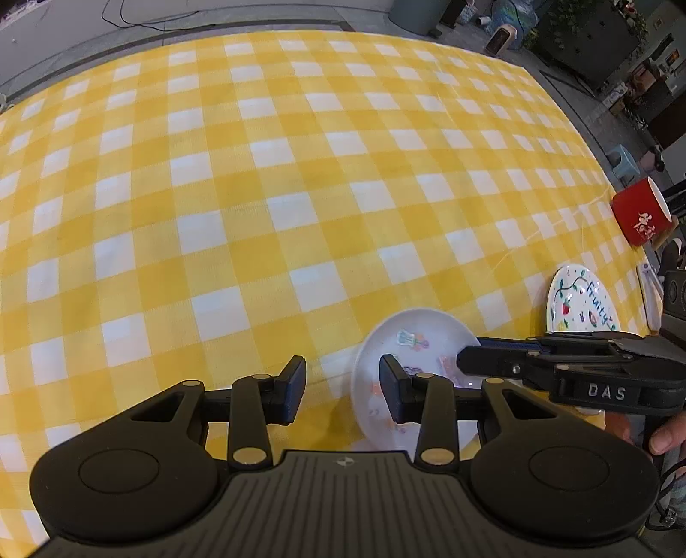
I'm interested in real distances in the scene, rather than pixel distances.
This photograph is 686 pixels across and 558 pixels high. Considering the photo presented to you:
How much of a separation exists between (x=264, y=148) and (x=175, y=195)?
72 mm

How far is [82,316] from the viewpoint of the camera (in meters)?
0.141

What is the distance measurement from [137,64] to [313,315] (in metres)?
0.308

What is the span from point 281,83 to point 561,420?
0.983 ft

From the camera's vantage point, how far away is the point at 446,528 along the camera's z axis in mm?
39

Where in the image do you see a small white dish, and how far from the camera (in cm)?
[419,339], 19.0 cm

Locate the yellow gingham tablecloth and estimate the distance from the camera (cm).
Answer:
(266, 180), 20.2 cm

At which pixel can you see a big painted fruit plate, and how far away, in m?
(578, 301), 0.237 m

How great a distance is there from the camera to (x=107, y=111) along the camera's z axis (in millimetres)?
186

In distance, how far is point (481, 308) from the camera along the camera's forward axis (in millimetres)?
216

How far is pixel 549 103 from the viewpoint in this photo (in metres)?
0.413

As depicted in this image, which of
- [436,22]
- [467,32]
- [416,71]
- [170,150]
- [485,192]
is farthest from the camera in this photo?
[467,32]

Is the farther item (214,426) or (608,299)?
(608,299)

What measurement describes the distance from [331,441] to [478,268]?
6.32 inches

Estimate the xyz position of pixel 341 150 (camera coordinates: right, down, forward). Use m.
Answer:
(-0.003, -0.104, 0.229)

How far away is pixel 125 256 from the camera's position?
0.160 metres

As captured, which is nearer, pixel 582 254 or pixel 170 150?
pixel 170 150

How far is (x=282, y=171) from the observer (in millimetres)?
208

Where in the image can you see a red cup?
(638,215)

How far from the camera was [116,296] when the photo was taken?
151 mm

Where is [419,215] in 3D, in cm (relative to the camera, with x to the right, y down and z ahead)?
(5.5, -5.3, 22.8)
